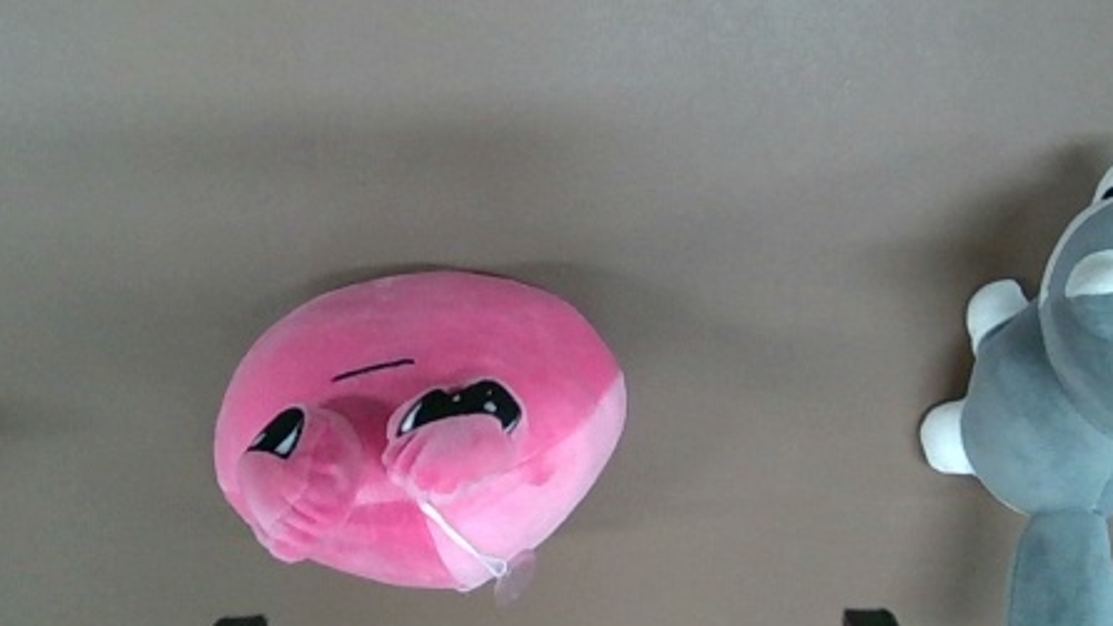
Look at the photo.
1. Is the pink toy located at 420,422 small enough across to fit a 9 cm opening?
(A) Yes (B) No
(B) No
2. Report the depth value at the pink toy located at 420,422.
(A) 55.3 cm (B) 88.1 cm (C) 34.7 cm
(C) 34.7 cm
